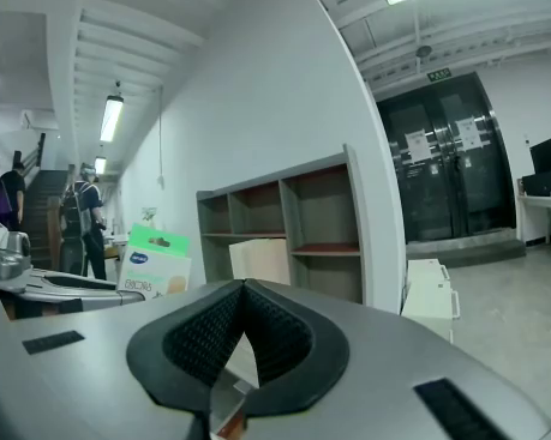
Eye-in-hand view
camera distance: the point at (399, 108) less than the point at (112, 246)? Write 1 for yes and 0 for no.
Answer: 0
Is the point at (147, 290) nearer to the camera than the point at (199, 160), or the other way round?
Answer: The point at (147, 290).
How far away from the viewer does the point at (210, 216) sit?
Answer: 1091 mm.
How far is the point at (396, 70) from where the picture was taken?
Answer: 1904 mm.
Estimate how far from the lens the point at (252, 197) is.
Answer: 921 mm.
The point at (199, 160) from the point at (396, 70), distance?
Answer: 3042 mm.
